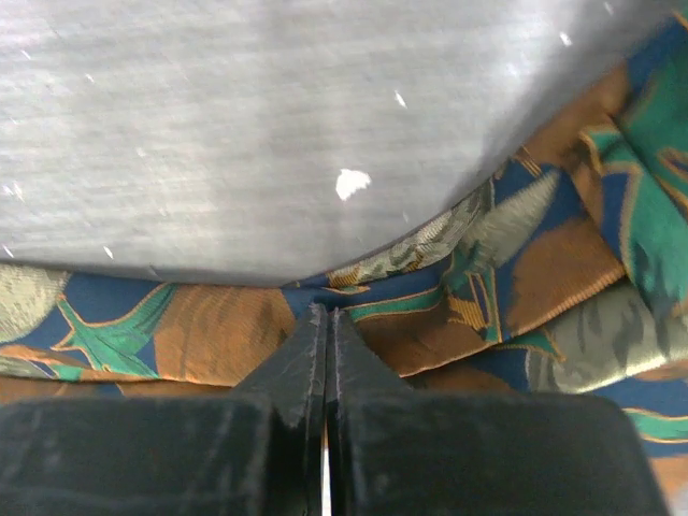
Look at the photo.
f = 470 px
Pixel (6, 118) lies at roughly 13.6cm from the camera.
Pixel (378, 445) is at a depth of 3.3cm.
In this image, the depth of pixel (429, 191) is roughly 14.1cm.
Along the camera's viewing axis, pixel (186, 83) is 13.1cm out.
